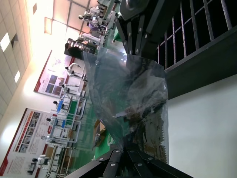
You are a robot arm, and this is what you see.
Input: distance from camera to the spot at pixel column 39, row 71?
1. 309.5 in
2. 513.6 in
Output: 1
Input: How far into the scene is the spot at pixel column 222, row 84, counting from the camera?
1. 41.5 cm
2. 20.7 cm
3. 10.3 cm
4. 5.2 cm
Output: 1
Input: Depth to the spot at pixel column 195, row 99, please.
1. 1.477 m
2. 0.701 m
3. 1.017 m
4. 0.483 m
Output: 4
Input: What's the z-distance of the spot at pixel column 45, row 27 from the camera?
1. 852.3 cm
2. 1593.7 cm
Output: 1
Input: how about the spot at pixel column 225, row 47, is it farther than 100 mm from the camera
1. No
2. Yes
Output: 2
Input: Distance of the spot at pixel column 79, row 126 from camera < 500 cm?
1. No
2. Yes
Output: 1
